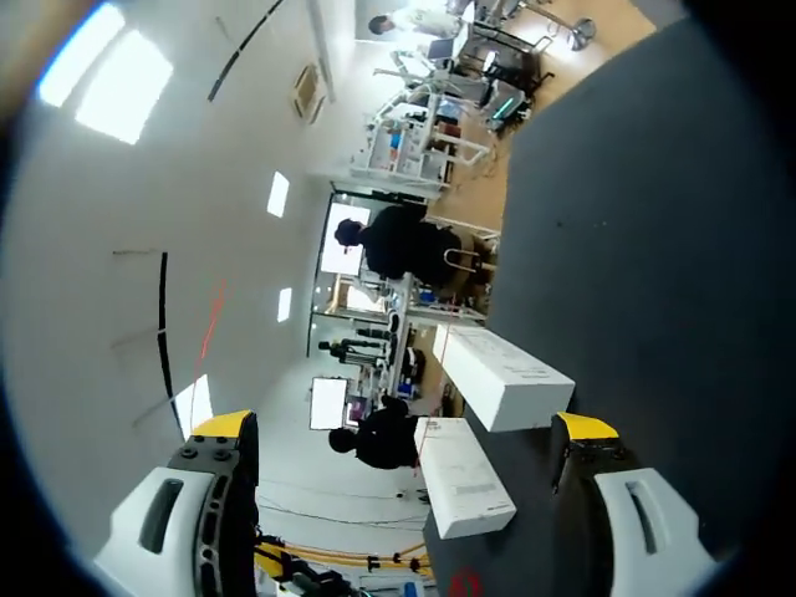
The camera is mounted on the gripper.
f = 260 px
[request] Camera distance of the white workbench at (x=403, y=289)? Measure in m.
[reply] 2.027
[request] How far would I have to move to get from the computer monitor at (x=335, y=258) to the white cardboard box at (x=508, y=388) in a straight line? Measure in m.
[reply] 2.174
